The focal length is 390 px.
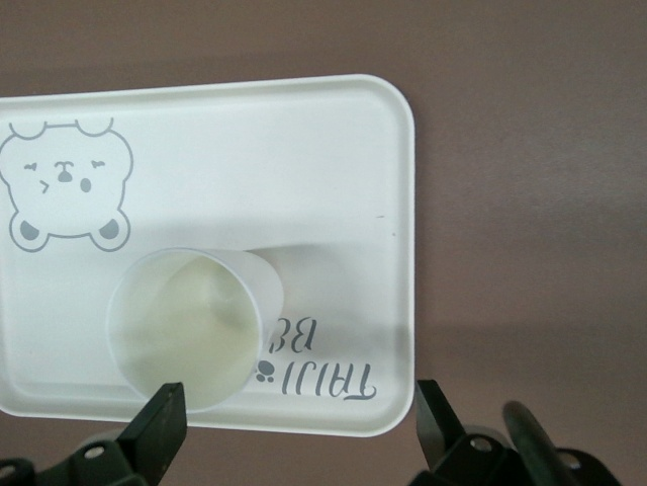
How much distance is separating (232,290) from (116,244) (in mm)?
89

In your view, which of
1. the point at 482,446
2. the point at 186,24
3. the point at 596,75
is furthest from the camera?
the point at 186,24

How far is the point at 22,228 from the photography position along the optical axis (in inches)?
10.97

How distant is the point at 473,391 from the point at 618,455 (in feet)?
0.303

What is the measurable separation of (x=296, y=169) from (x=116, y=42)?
151mm

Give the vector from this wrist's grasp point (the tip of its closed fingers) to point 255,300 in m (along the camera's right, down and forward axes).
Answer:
(-0.020, -0.036, 0.006)

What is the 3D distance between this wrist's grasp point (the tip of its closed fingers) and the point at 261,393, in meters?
0.112

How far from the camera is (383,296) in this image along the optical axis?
0.246 metres

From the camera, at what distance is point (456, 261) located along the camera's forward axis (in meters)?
0.241

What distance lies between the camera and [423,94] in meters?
0.235

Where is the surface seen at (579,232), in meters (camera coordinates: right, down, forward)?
(0.150, -0.007, 0.230)

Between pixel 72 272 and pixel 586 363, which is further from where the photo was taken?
pixel 72 272

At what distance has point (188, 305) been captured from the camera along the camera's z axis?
0.241m

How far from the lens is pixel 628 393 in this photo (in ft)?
0.764

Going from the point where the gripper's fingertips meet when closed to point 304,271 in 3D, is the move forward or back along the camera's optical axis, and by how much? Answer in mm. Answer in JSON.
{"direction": "forward", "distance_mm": 89}

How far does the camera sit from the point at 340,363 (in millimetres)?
254

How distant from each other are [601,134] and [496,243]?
0.278 ft

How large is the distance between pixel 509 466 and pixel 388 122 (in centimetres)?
18.9

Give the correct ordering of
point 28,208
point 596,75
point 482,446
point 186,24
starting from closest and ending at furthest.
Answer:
point 482,446 → point 596,75 → point 186,24 → point 28,208

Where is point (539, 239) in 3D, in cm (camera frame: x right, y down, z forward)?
(12.8, -0.3, 23.3)

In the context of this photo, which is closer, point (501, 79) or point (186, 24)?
point (501, 79)

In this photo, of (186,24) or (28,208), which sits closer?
(186,24)

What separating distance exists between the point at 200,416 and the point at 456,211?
22.0 cm

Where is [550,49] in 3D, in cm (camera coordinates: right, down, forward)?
(13.0, -11.3, 22.4)

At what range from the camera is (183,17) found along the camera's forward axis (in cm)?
25.2

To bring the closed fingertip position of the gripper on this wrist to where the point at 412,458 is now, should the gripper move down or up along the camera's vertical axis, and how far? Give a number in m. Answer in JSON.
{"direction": "down", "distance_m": 0.080}

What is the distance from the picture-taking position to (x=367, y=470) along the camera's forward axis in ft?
0.850
